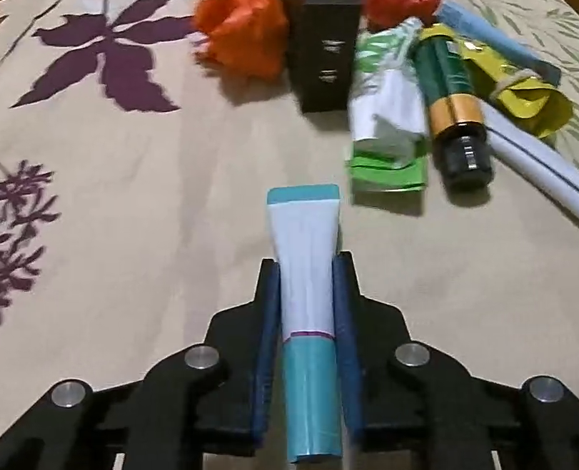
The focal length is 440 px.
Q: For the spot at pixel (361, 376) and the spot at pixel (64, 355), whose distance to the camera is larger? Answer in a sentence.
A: Of the spot at pixel (361, 376) and the spot at pixel (64, 355), the one sitting further away is the spot at pixel (64, 355).
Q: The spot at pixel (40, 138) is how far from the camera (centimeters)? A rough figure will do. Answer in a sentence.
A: The z-distance from the camera to the spot at pixel (40, 138) is 18 cm.
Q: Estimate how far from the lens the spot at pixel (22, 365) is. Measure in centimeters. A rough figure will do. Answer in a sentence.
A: The image puts the spot at pixel (22, 365) at a depth of 13 cm.
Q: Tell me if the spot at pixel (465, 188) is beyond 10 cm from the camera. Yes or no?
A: yes
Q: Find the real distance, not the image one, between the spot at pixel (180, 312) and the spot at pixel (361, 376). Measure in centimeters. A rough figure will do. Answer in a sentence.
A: The distance separating the spot at pixel (180, 312) and the spot at pixel (361, 376) is roughly 8 cm.
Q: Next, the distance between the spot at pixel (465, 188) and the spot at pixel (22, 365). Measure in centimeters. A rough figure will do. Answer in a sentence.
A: Between the spot at pixel (465, 188) and the spot at pixel (22, 365), the distance is 18 cm.
